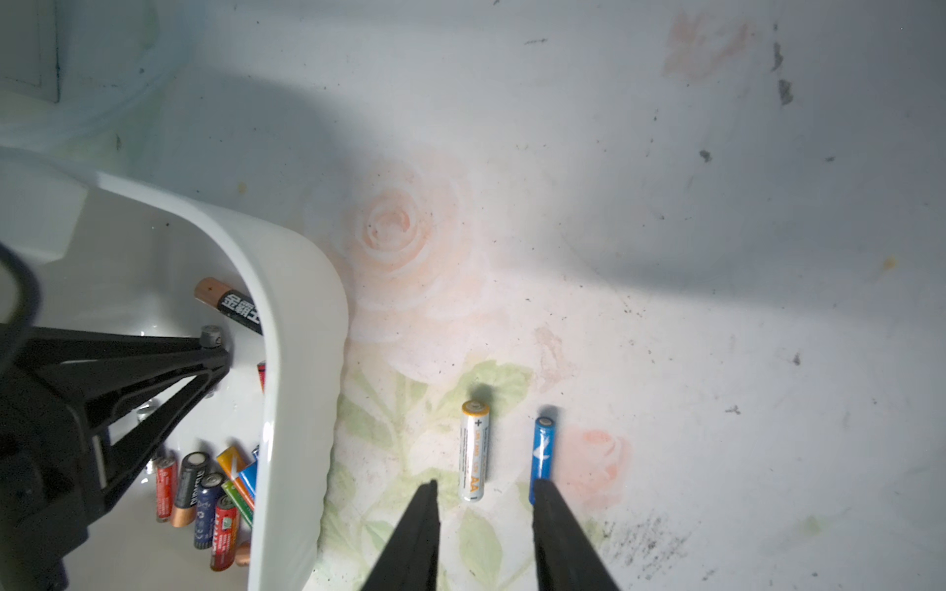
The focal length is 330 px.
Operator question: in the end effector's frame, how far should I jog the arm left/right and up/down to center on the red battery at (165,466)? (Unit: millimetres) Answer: Aligning the claw with the red battery at (165,466) in the gripper's own frame takes 211 millimetres left and 104 millimetres down.
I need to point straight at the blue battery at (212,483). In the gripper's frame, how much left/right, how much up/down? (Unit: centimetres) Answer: To line the gripper up with the blue battery at (212,483) in its own frame, it should move 17.4 centimetres left and 10.8 centimetres down.
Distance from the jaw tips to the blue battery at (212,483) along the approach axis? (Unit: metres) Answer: Approximately 0.081 metres.
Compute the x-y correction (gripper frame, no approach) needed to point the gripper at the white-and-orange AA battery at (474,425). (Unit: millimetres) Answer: Aligning the claw with the white-and-orange AA battery at (474,425) in the end effector's frame takes 1 millimetre left and 38 millimetres down.
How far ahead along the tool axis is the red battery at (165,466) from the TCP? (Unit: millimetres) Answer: 90 millimetres more.
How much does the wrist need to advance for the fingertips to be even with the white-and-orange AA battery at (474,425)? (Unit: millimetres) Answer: Looks like 62 millimetres.
